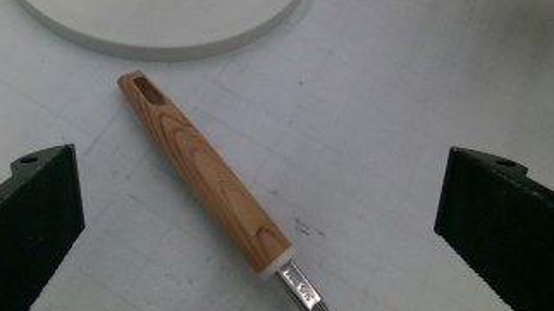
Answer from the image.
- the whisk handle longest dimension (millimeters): 119
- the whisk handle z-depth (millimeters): 169
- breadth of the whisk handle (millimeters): 20
